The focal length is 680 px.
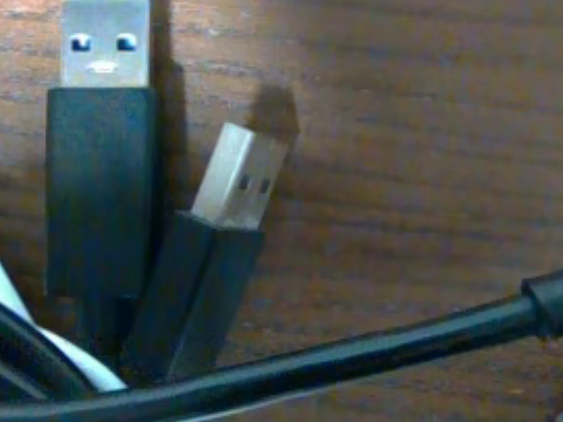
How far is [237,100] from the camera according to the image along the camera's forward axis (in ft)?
0.309

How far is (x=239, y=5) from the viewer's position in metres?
0.093

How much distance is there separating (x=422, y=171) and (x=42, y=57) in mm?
56

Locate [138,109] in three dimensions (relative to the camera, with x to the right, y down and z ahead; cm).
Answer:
(-1.9, -1.3, 8.7)

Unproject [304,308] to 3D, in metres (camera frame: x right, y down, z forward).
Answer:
(0.003, 0.014, 0.096)

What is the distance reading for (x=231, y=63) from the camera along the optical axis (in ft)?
0.308

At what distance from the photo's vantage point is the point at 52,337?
0.088 m

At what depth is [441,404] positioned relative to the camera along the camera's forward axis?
0.318 feet

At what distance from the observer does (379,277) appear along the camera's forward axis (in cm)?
9.6

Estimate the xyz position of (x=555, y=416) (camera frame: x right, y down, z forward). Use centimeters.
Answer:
(3.9, 2.9, 9.7)

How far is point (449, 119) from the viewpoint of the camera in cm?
9.4

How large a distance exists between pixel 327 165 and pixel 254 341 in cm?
2.7

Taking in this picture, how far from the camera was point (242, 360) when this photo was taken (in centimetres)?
9.7

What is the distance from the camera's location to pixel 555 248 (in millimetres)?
96

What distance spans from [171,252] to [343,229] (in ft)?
0.080

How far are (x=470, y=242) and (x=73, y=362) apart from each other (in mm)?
56

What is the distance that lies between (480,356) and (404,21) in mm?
48
